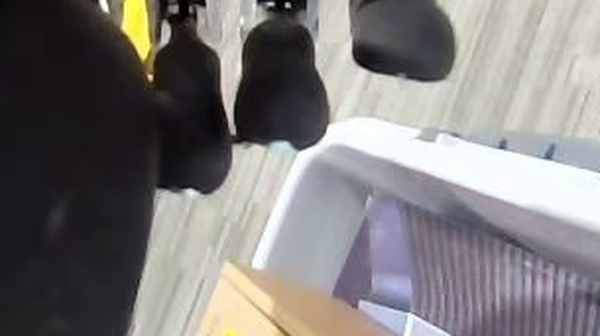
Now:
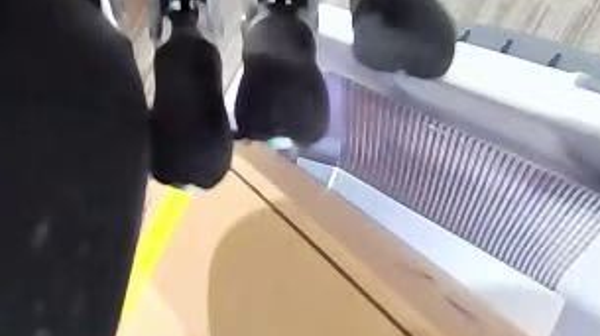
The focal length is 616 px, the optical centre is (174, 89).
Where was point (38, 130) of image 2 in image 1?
on the gripper
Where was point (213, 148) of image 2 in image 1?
on the gripper
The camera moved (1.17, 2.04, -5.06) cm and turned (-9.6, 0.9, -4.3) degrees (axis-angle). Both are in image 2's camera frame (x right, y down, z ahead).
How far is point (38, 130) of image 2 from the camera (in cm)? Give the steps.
Same point in image 1: it moves with the camera, so can't triangulate
Estimated depth ≈ 7.0 cm
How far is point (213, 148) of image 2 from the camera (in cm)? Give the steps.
Same point in image 1: it moves with the camera, so can't triangulate
Estimated depth ≈ 10.7 cm
